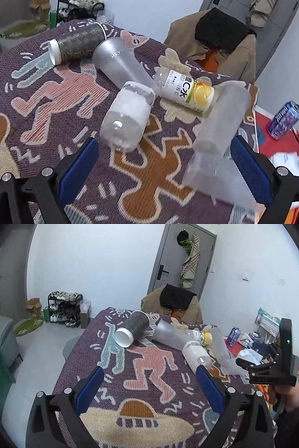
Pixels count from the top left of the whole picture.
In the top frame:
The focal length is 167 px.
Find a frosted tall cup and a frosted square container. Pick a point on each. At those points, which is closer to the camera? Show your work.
Frosted tall cup: pixel (120, 66), depth ~ 32.4 cm
Frosted square container: pixel (218, 139), depth ~ 26.1 cm
Depths: 26.1 < 32.4
Answer: frosted square container
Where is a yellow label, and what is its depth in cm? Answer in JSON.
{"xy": [187, 93], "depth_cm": 33.9}
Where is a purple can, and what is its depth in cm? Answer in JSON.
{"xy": [285, 120], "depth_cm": 36.3}
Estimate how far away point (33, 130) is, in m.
0.20
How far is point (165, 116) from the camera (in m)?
0.34
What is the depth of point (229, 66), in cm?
78.6
